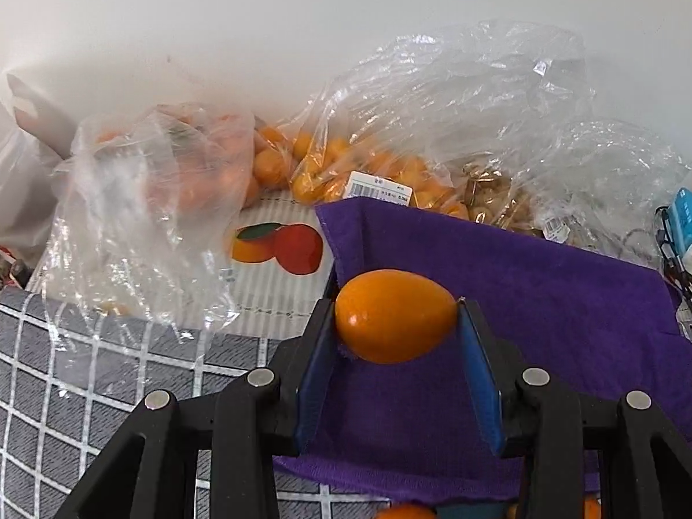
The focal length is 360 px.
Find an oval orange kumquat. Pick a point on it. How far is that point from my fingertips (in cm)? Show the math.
Where the fingertips would meet: pixel (396, 311), depth ≈ 13.1 cm
Oval orange kumquat: pixel (394, 314), depth ≈ 10.9 cm
Ahead = object depth − fingertip depth = 10.9 − 13.1 = -2.2 cm
Right of the fingertips ≈ 0.0 cm
Down from the fingertips ≈ -0.5 cm
Distance = √(ahead² + right² + down²) = √((-2.2)² + 0.0² + (-0.5)²) = 2.3 cm
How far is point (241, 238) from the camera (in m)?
0.280
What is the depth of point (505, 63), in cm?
24.6
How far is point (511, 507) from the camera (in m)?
0.162
